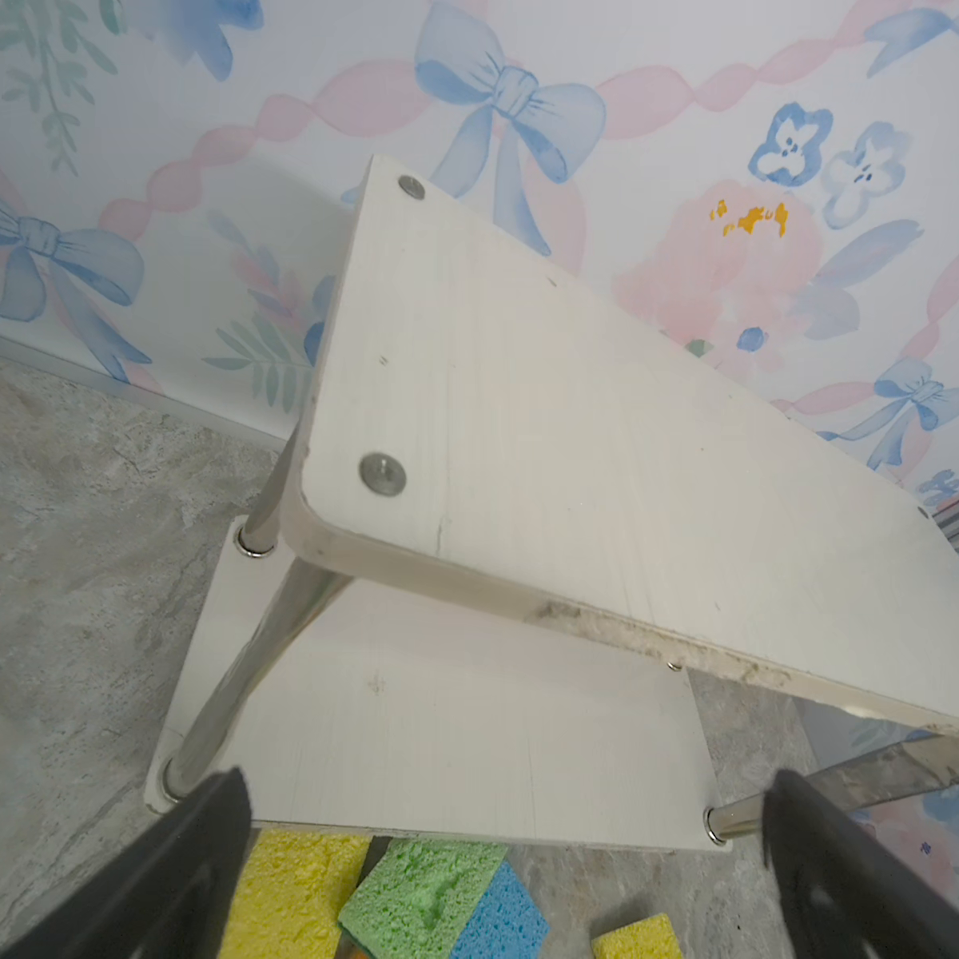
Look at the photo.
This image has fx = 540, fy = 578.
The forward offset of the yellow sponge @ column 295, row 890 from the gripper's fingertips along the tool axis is 6 inches.
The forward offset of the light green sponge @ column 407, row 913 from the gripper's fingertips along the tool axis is 5 inches.
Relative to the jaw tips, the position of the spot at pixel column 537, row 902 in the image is lower.
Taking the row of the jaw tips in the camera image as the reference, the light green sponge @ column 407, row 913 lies below it.
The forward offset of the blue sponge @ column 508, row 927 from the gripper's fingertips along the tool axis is 6 inches.
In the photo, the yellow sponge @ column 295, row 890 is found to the left of the gripper.
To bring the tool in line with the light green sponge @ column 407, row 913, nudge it left.
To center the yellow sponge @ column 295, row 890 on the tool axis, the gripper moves 5 inches to the left and 11 inches down.
